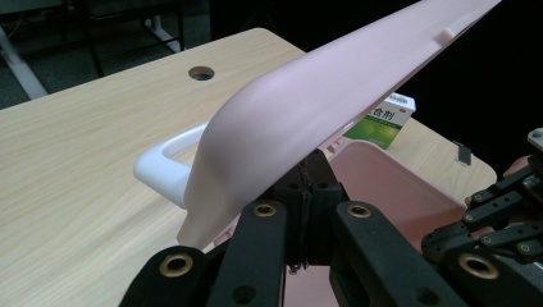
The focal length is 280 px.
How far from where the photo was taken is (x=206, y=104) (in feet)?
1.588

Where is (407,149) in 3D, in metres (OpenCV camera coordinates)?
(0.238, -0.008, 0.483)

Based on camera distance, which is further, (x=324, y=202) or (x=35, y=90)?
(x=35, y=90)

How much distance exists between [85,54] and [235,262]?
6.136ft

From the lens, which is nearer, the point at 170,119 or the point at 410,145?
the point at 170,119

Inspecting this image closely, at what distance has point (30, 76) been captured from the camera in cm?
130.6

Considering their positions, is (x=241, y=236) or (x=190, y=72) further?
(x=190, y=72)

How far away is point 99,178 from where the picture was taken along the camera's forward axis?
36.0 cm

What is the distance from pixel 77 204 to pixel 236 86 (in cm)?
32.1

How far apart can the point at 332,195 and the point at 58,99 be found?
515mm

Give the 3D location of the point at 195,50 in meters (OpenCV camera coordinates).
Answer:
(-0.162, -0.220, 0.590)

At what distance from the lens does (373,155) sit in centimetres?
29.4

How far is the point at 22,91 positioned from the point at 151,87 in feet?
4.028

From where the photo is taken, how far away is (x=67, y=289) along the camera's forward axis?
0.275 metres

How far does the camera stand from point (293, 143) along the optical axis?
3.03 inches

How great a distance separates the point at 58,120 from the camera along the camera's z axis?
0.410 m

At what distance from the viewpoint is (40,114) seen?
41.3 centimetres

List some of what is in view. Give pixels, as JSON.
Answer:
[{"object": "lid", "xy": [307, 101]}, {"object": "white handle", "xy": [163, 168]}]
